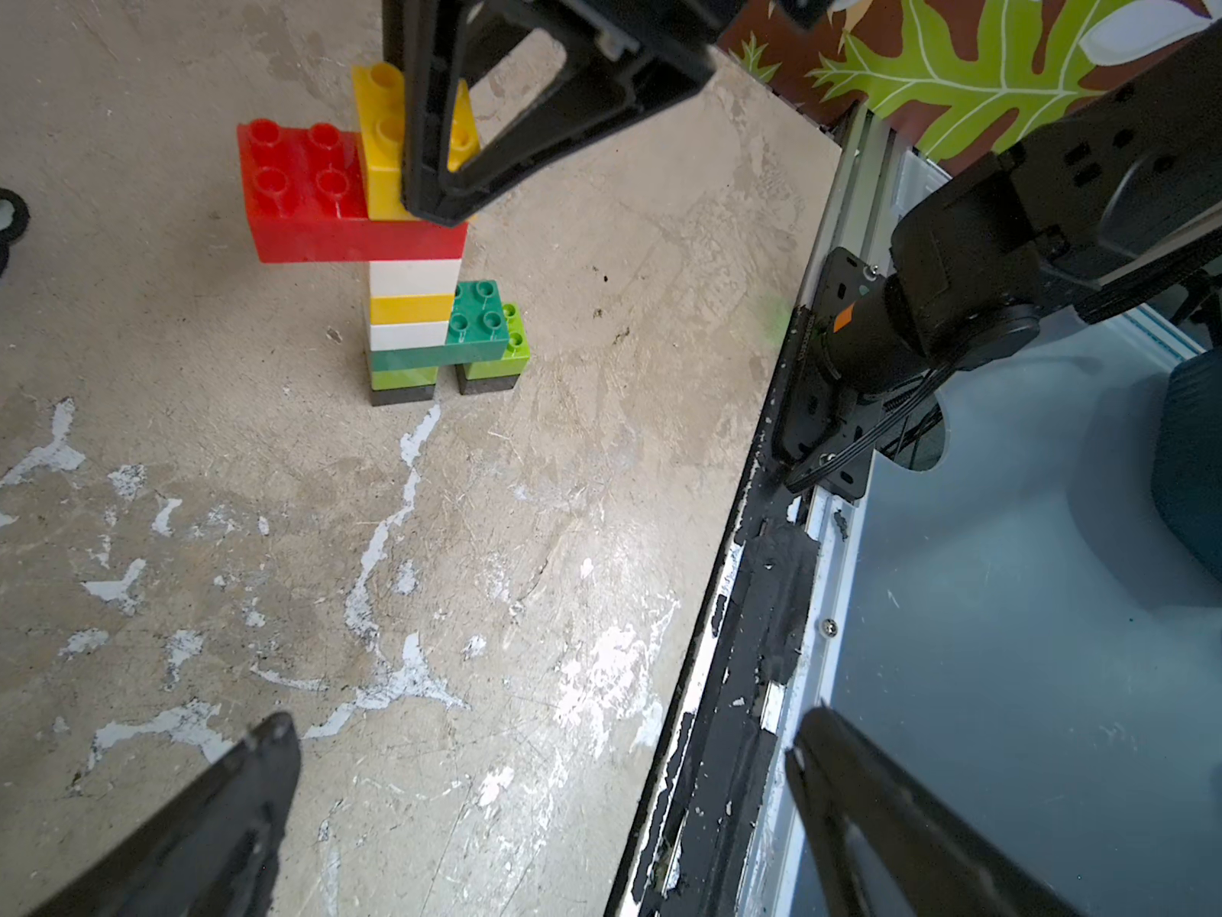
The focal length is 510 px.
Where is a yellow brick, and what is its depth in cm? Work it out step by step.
Location: (392, 310)
Opposite edges: (371, 310), (452, 306)
Size in the image = √((452 − 371)² + (310 − 306)²) = 81 px
True size ≈ 3.0 cm
Distance from the camera = focal length × true size ÷ size in the image = 510 × 3.0 ÷ 81 = 18.9 cm
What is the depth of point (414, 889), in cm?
21.8
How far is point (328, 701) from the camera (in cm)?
22.8
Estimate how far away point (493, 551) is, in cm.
27.2
